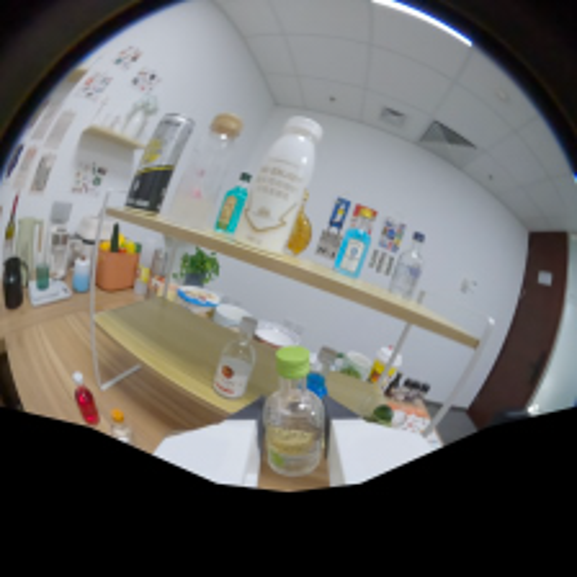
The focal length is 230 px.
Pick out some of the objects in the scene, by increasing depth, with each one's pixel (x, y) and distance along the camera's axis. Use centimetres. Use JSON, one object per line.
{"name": "white plastic bottle", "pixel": [274, 202], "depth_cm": 18.8}
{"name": "clear glass bottle", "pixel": [194, 202], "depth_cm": 21.1}
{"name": "black beverage can", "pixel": [148, 189], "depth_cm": 21.6}
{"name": "clear glass bottle", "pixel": [235, 364], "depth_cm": 22.1}
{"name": "clear glass bottle", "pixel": [410, 264], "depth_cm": 27.0}
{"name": "small teal bottle", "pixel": [354, 248], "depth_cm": 28.0}
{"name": "clear glass bottle", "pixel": [300, 235], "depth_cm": 30.3}
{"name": "small teal bottle", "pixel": [235, 199], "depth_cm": 31.0}
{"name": "orange utensil holder", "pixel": [114, 271], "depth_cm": 61.4}

